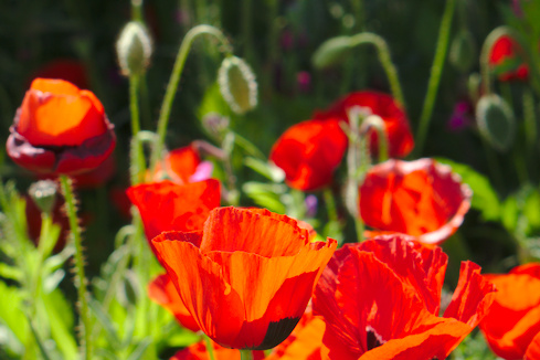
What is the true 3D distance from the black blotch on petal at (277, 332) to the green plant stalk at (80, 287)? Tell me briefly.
Somewhere around 11.1 centimetres.
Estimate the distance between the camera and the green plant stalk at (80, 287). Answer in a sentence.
That's 44.7 centimetres.
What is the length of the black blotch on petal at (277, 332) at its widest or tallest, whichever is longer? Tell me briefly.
1.7 centimetres, roughly.
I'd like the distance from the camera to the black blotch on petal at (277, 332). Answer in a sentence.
I'd say 36.6 centimetres.
